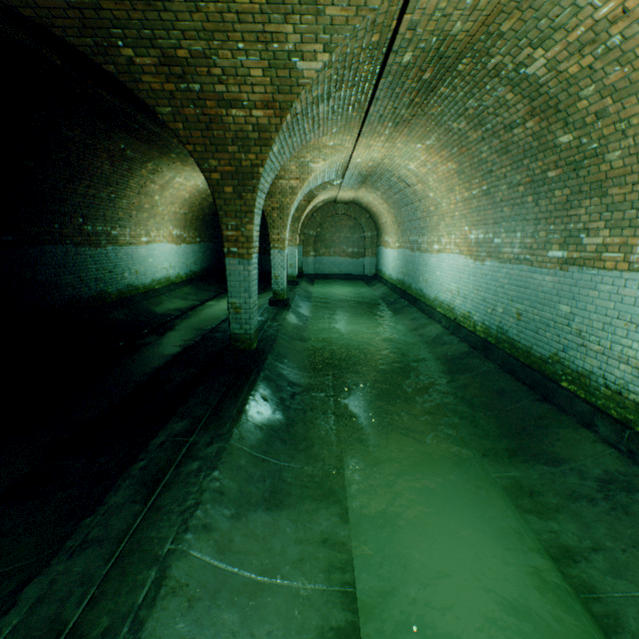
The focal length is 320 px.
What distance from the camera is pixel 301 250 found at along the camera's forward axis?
19391mm

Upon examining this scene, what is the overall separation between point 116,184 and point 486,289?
9789 millimetres

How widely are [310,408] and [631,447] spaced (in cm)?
373

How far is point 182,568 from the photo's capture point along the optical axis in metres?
2.16

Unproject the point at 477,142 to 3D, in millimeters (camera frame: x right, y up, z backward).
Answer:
(2720, 3046, -5492)

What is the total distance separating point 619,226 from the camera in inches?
143

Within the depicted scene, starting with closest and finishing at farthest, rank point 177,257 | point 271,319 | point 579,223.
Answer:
point 579,223 < point 271,319 < point 177,257

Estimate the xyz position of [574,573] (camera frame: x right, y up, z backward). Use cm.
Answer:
(200, -199, -251)

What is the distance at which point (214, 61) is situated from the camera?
3.64 metres

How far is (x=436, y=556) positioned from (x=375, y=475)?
103cm

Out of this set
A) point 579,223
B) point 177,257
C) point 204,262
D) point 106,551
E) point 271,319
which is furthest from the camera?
point 204,262

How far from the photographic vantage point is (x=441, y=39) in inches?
135

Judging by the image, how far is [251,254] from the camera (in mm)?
5227

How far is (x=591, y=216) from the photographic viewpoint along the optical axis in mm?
3982

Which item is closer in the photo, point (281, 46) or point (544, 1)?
point (544, 1)

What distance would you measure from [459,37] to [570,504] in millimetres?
4902

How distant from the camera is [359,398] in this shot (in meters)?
5.48

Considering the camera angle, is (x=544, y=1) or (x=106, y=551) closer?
(x=106, y=551)

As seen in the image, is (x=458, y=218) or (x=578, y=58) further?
(x=458, y=218)

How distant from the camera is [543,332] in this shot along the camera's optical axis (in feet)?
16.1

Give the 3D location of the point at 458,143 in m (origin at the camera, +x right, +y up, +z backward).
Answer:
(2.59, 3.28, -5.94)

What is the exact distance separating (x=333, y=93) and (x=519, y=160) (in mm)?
2997

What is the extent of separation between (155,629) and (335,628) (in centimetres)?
112
